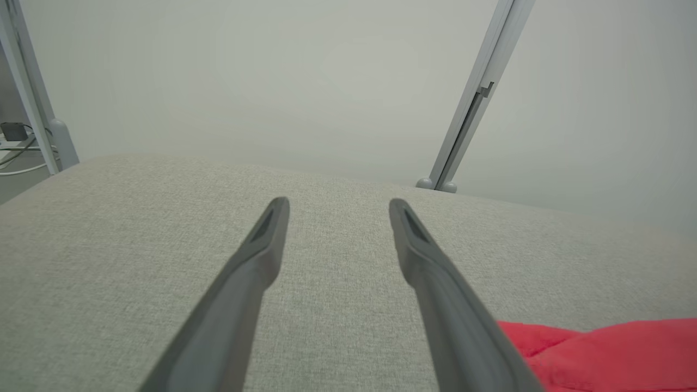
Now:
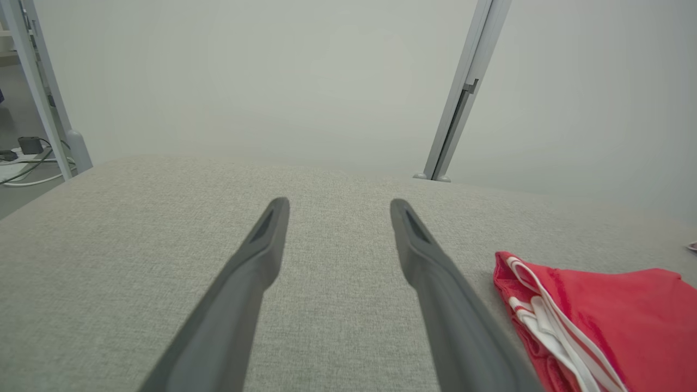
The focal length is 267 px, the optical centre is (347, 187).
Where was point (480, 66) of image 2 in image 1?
[496, 69]
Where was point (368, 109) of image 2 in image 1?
[375, 109]
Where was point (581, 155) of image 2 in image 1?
[592, 166]
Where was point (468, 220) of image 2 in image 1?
[488, 245]
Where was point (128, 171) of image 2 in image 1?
[108, 175]
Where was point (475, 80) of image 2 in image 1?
[490, 83]
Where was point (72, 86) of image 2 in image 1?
[56, 71]
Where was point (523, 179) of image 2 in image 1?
[531, 189]
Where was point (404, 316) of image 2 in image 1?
[427, 375]
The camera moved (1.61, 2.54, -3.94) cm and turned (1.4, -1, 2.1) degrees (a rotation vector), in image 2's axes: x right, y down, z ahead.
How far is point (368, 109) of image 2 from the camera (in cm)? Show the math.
Match in image 1: (375, 109)
Lens distortion: small
With the camera's turn undone = (375, 109) rotated by (-1.4, 1, -2.1) degrees = (377, 115)
Parallax in x = 377 - 368 = 9 px, too small to triangulate
Estimated depth ≈ 67.0 cm
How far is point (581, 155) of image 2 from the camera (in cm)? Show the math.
Match in image 1: (592, 166)
Lens distortion: too large to triangulate
Estimated depth ≈ 71.9 cm
